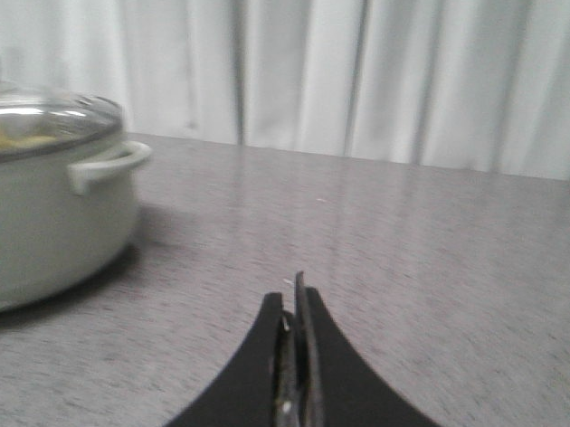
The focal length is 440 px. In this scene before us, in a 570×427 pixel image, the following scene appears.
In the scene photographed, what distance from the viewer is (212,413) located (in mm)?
66

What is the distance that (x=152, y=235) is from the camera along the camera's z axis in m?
0.491

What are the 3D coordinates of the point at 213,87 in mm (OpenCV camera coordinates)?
(-124, -221, 775)

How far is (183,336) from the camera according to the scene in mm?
348

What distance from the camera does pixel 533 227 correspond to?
1.774 ft

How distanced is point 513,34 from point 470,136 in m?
0.153

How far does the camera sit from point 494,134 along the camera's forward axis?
0.696 m

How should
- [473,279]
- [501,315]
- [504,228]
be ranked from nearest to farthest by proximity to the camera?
[501,315]
[473,279]
[504,228]

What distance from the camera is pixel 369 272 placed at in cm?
43.7

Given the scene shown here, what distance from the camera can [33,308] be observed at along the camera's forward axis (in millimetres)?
371

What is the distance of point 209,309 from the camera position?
14.86 inches

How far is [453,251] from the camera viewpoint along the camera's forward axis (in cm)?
48.2

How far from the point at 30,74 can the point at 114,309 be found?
698 mm

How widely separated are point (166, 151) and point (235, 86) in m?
0.164

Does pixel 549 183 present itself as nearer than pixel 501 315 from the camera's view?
No

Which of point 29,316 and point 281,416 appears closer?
point 281,416

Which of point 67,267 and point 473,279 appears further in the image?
point 473,279

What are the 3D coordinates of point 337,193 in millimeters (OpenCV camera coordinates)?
(73, -28, 617)

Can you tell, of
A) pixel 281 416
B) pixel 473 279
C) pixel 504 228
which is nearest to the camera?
pixel 281 416

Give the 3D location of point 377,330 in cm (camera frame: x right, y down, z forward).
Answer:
(7.5, 9.4, 36.2)

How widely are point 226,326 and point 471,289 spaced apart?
22.9 cm

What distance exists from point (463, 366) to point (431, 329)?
4.2cm
